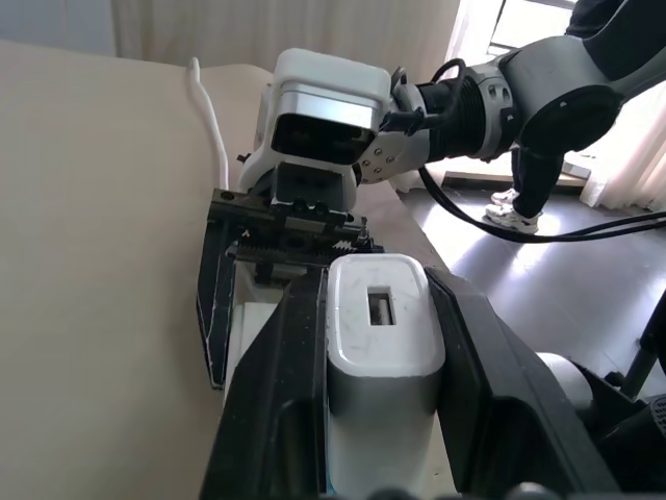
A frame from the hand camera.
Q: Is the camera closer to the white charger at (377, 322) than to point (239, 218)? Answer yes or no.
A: Yes.
